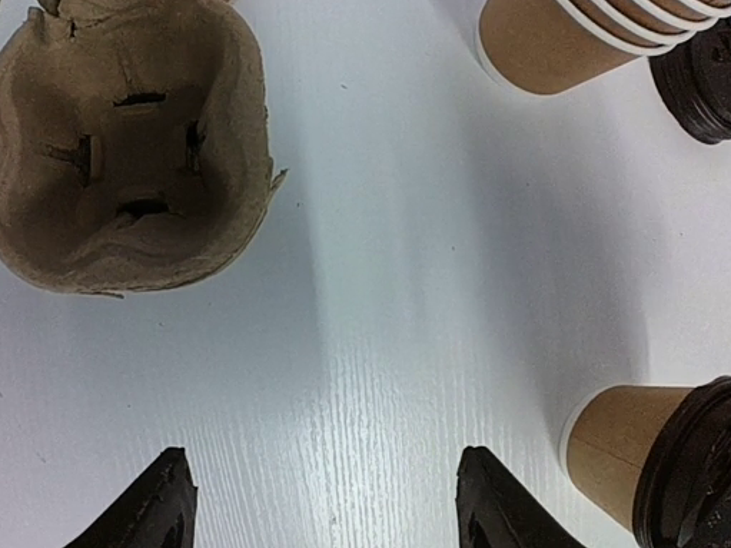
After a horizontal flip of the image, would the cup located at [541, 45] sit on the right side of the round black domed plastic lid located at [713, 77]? Yes.
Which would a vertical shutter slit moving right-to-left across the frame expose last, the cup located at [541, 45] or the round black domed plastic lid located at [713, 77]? The cup.
